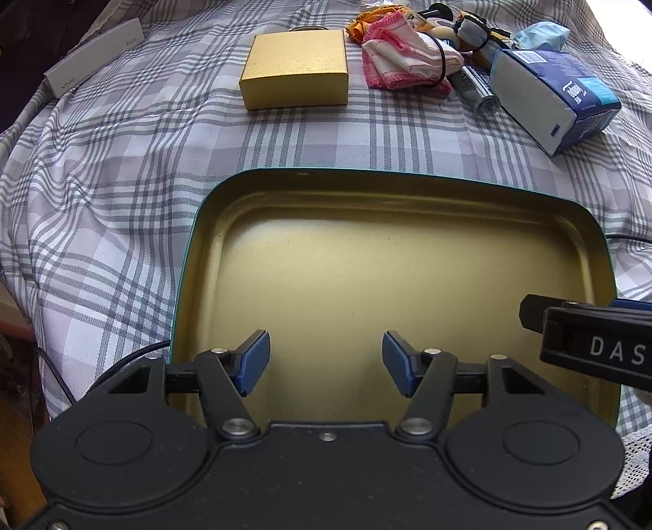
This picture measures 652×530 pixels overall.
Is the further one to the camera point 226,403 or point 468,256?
point 468,256

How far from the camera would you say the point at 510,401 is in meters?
0.061

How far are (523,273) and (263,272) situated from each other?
0.185 m

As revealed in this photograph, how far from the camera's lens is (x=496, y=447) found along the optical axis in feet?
0.158

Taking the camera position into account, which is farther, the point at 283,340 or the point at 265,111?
the point at 265,111

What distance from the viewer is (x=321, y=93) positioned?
0.221 metres

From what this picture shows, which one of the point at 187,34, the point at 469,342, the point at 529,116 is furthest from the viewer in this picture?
the point at 187,34

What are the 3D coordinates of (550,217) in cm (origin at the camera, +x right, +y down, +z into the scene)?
(18.5, -4.0, 20.2)

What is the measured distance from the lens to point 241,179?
0.621 feet

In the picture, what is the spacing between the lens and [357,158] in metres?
0.215

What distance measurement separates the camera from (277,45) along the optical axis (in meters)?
0.219

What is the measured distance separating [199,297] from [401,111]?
0.703 ft

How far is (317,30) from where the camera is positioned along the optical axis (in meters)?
0.229

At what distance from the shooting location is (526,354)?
172 mm

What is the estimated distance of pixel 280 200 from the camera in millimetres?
205

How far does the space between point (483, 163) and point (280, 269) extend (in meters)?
0.179

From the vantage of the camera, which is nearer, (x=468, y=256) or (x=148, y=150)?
(x=468, y=256)

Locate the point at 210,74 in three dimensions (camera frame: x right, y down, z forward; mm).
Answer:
(-123, -200, 256)

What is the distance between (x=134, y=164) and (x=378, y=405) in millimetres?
272

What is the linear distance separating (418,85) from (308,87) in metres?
0.109

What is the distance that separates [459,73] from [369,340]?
9.95 inches

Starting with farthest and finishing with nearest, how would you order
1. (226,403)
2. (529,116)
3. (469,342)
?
(529,116) > (469,342) > (226,403)

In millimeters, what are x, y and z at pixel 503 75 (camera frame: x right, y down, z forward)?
(168, -182, 214)
